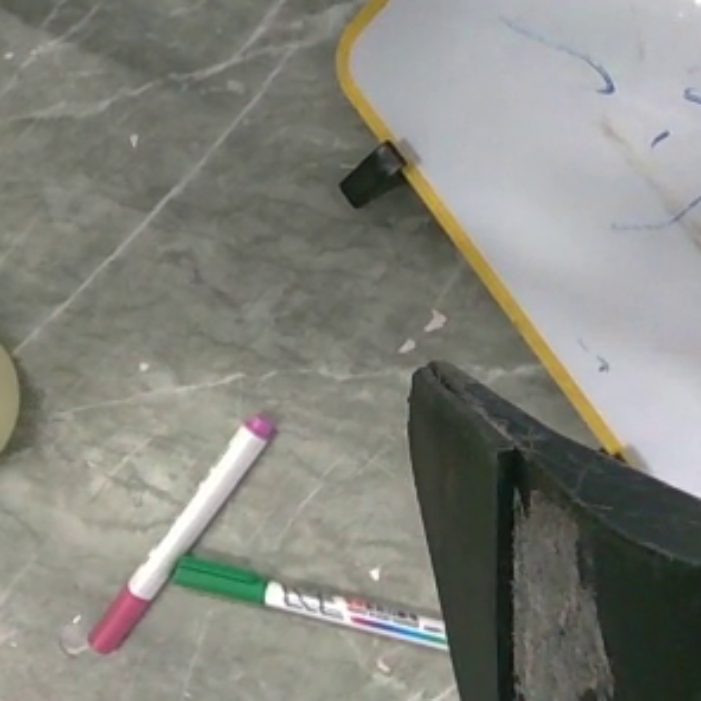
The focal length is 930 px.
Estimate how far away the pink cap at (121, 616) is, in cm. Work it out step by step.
Real span ~ 2.9 cm
Endpoints: (97, 651), (135, 597)
Span in the image = sqrt((135 - 97)**2 + (651 - 597)**2) = 66 px
Distance from the camera = focal length * real span / span in the image = 930 * 2.9 / 66 = 40.9 cm
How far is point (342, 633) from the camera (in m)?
0.382
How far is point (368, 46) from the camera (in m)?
0.384
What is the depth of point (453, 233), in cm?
37.4
